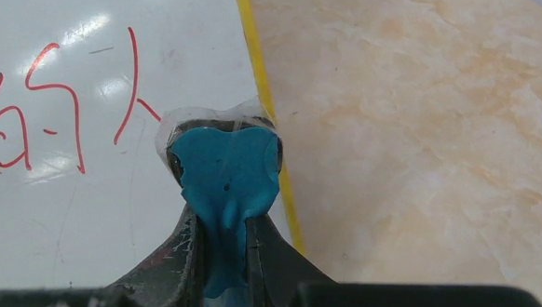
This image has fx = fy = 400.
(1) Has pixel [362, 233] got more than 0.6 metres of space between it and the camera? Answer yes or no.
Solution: No
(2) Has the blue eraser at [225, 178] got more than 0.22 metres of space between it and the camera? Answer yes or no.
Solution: No
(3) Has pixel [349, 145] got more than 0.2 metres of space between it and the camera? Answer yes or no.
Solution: Yes
